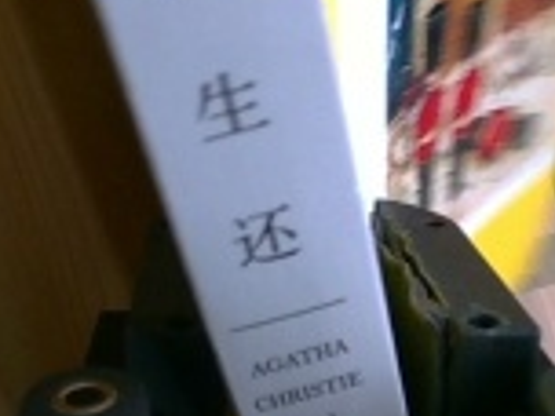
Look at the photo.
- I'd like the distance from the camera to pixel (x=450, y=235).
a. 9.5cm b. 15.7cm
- a
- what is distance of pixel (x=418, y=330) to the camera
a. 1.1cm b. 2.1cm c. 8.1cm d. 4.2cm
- c
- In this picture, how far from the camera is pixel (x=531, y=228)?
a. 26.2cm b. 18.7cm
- b
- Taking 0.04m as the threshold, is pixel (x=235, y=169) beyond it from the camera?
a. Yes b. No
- a
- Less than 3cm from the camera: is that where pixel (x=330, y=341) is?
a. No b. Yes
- a
